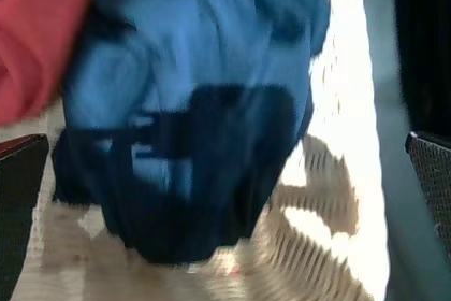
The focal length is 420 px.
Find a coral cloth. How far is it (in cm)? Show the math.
Pixel: (187, 89)
Edge pixels: (86, 25), (307, 66)
Apparent size = √((307 − 86)² + (66 − 25)²) = 225 px
Real size ≈ 11.1 cm
Distance from the camera = focal length × real size ÷ apparent size = 420 × 11.1 ÷ 225 = 20.7 cm
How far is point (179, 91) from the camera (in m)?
0.194
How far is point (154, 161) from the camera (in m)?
0.199
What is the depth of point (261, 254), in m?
0.231
